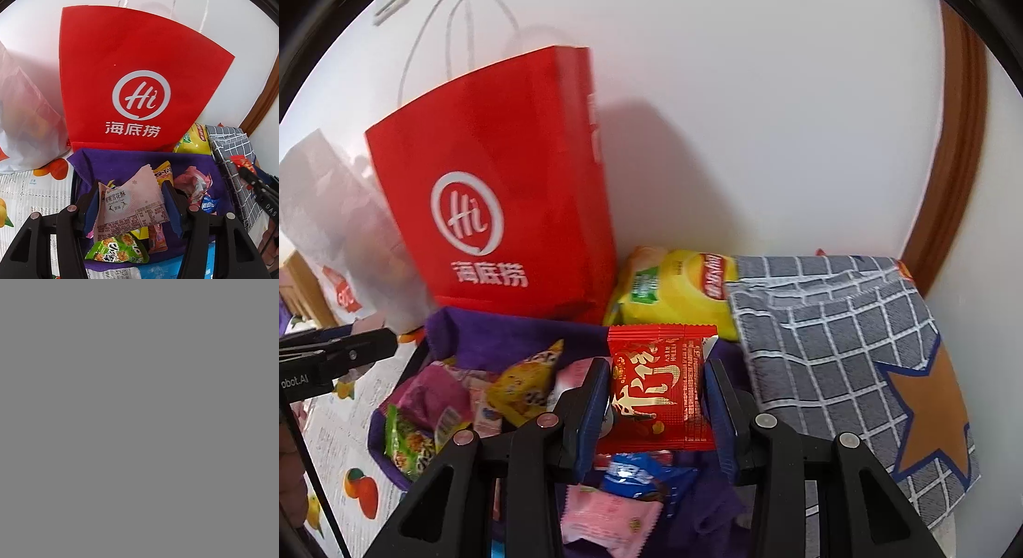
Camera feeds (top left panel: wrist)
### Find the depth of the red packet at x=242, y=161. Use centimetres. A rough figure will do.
Approx. 18 cm.

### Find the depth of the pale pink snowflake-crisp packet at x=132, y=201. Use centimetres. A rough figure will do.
Approx. 10 cm.

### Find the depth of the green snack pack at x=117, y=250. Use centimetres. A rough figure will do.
Approx. 12 cm.

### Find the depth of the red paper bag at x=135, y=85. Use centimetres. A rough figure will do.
Approx. 17 cm.

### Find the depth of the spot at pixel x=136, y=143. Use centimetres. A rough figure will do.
Approx. 26 cm.

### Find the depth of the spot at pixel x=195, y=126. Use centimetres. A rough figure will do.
Approx. 36 cm.

